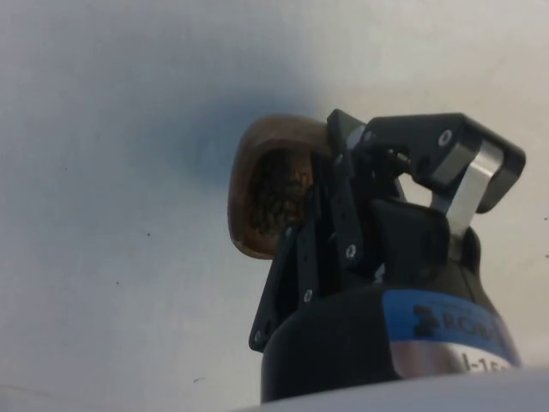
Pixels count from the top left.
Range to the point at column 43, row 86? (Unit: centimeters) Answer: Depth: 30.1 cm.
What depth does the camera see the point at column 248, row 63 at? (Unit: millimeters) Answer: Maybe 289 mm.
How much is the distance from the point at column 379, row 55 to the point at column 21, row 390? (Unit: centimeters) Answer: roughly 51.8 cm
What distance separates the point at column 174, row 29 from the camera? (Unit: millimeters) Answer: Its depth is about 276 mm.
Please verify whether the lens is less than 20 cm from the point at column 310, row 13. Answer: no
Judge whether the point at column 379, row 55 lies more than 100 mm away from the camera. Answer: yes
